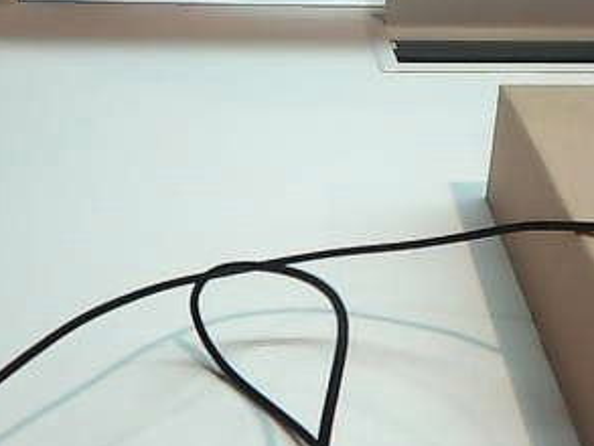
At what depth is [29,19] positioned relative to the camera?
73.3cm

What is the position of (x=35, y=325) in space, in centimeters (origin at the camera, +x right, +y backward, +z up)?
(-11.0, -38.9, -4.3)

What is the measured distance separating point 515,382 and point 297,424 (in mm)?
90

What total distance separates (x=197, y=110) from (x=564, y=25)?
1.100 ft

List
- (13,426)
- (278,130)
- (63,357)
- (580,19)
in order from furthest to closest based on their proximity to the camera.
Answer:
(580,19) → (278,130) → (63,357) → (13,426)

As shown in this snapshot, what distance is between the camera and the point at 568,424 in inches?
13.45

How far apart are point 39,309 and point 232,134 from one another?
195 millimetres

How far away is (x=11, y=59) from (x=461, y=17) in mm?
351

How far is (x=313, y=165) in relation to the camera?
1.715 feet

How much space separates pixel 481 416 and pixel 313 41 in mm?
419

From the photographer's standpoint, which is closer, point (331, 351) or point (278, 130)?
point (331, 351)

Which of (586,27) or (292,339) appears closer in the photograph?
(292,339)

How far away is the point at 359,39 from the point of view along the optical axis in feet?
2.33

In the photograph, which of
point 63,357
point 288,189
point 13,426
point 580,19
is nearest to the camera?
point 13,426

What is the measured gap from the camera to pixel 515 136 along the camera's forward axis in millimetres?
430

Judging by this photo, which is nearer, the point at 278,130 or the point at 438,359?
the point at 438,359

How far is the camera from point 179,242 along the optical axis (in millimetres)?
447

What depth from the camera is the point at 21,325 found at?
389 mm

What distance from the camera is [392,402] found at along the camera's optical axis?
13.80 inches

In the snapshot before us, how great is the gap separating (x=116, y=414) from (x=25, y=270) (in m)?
0.11

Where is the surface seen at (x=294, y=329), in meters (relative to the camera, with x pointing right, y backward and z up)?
(-0.001, -0.388, -0.045)

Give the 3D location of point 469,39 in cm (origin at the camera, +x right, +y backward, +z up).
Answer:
(13.6, -72.0, 14.5)

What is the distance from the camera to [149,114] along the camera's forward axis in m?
0.58
